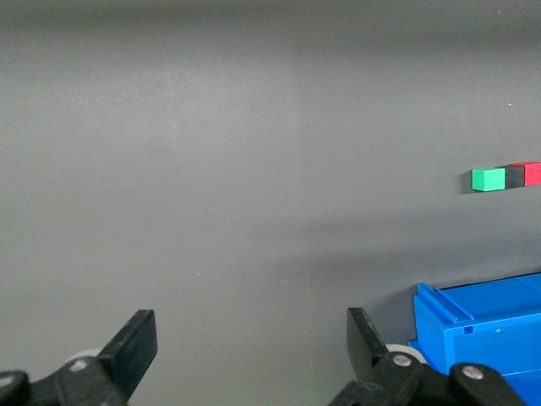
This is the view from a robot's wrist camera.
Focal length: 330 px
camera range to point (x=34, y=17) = 52 cm
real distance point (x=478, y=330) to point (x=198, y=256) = 46 cm
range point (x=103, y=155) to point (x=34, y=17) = 24 cm
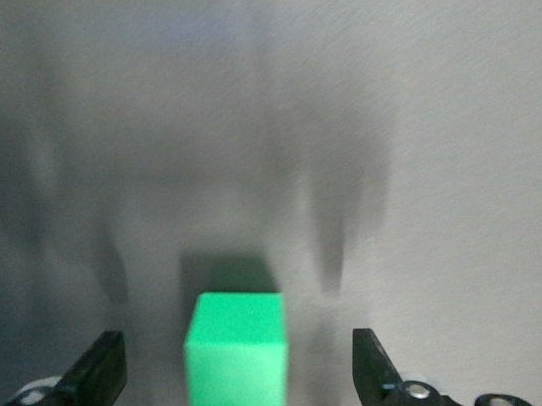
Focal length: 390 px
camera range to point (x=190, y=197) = 16 cm
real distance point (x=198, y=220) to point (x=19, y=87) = 8 cm
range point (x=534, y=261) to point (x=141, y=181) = 17 cm
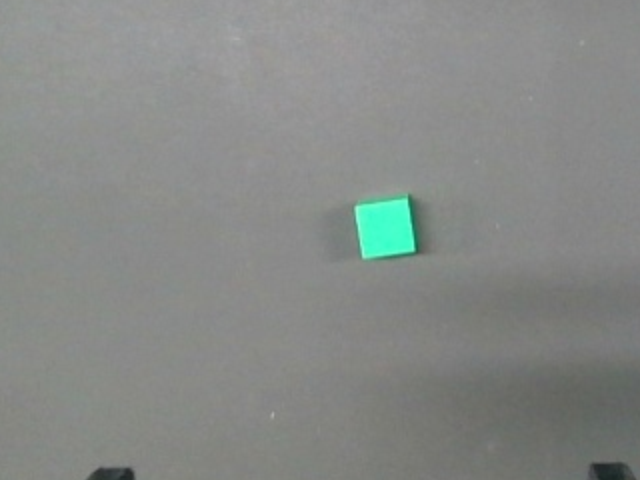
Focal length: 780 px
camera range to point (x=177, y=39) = 53 cm
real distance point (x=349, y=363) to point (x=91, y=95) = 26 cm
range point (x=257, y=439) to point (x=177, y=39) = 29 cm
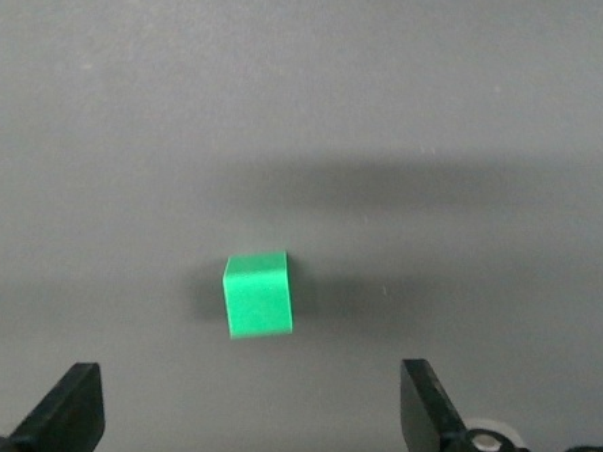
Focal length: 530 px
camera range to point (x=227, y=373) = 34 cm
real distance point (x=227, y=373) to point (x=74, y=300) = 11 cm
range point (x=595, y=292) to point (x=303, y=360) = 19 cm
